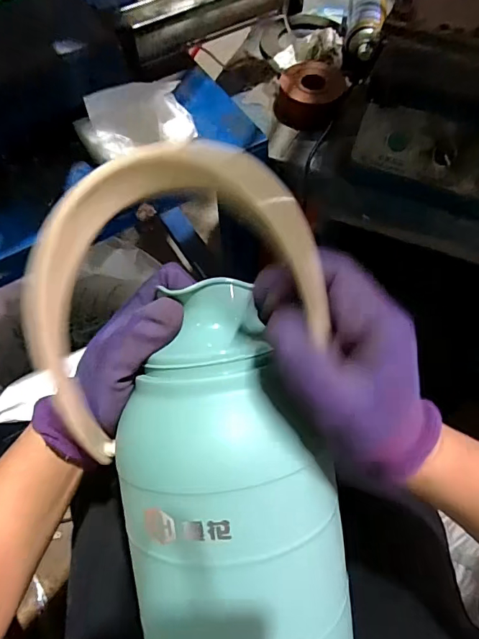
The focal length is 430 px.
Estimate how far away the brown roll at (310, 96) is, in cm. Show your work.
Endpoints: (277, 91), (346, 91)
Actual size ≈ 10.8 cm
Apparent size = 346 - 277 = 69 px
Distance = focal length · actual size / apparent size = 430 · 10.8 / 69 = 67.3 cm
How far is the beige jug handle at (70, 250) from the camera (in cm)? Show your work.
Endpoints: (28, 353), (300, 205)
Actual size ≈ 16.6 cm
Apparent size = √((300 - 28)² + (353 - 205)²) = 310 px
Distance = focal length · actual size / apparent size = 430 · 16.6 / 310 = 23.0 cm
